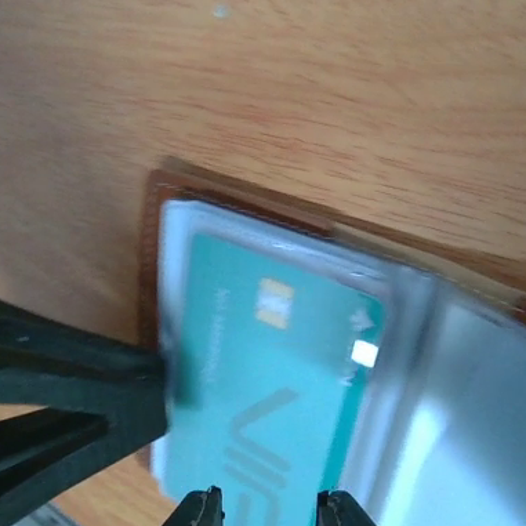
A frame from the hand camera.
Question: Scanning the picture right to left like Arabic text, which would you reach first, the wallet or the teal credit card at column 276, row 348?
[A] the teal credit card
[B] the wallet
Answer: B

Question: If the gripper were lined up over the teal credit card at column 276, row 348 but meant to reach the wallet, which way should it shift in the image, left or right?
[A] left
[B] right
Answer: B

